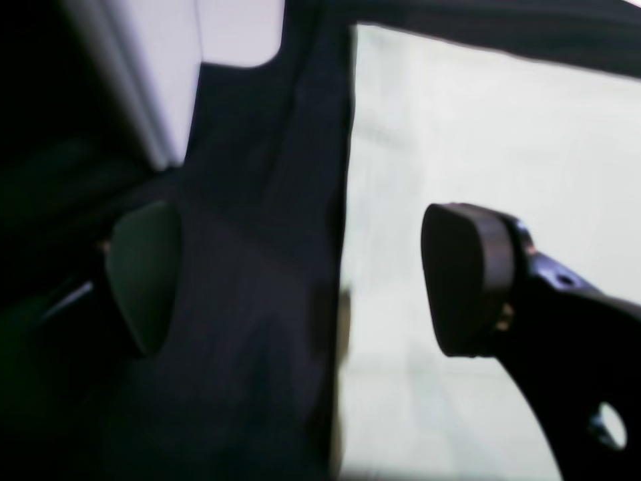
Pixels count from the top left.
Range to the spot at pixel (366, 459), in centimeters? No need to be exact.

20 centimeters.

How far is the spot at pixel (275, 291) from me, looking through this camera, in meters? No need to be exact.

0.22 meters.

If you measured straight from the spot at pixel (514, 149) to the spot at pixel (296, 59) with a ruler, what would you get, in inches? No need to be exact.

7 inches.

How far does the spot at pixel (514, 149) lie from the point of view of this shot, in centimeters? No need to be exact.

28 centimeters.

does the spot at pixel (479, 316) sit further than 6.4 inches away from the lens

No.

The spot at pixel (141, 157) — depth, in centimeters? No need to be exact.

22 centimeters.

